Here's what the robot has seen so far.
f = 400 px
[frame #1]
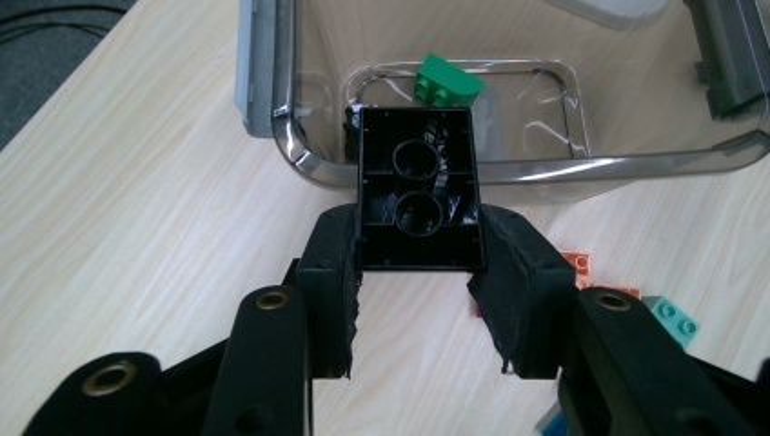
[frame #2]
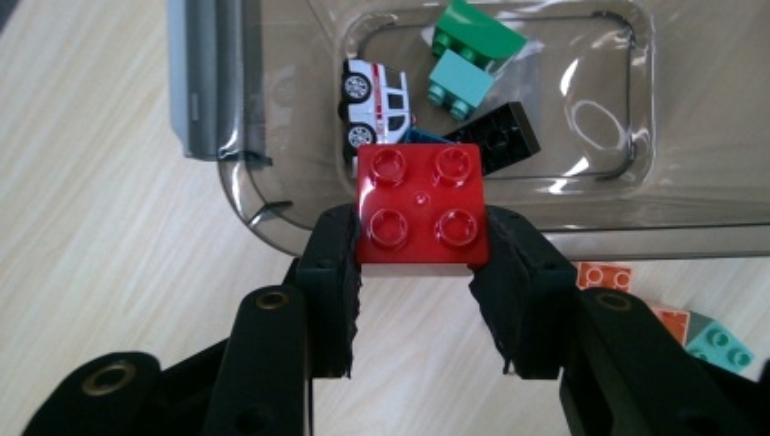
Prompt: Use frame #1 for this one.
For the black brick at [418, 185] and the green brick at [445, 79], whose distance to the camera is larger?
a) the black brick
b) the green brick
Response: b)

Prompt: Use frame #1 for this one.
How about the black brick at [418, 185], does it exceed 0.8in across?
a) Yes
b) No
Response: a)

